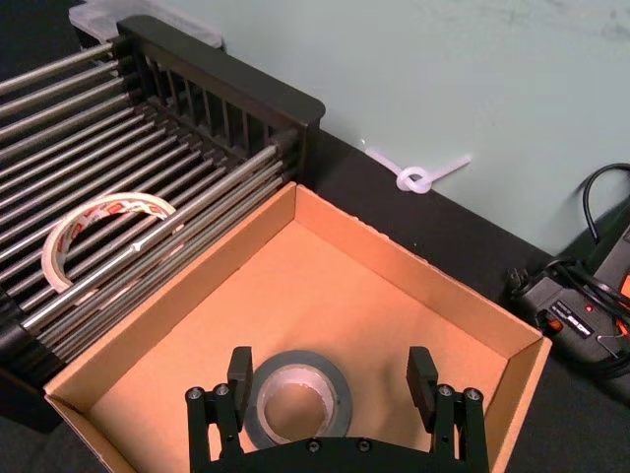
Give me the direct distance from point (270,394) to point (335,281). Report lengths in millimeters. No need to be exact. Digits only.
95
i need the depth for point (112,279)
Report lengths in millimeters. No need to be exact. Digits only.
211
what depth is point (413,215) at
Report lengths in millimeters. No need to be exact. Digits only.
333
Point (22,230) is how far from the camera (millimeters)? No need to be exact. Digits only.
285
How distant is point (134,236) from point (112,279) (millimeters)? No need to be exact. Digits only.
88
